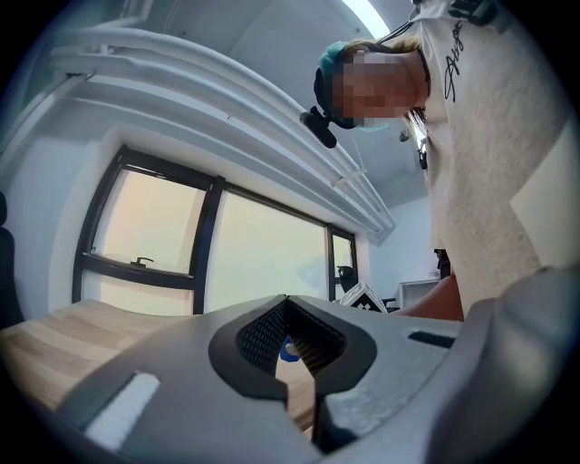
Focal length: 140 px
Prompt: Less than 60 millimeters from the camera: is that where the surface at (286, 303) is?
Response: no

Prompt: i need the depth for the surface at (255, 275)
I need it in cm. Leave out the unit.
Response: 122.4

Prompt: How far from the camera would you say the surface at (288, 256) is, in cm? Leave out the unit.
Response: 152.6

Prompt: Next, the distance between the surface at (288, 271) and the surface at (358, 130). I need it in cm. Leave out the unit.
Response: 254.8

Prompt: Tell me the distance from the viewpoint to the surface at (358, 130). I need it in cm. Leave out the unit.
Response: 193.1

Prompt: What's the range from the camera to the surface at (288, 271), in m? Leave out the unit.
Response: 1.478

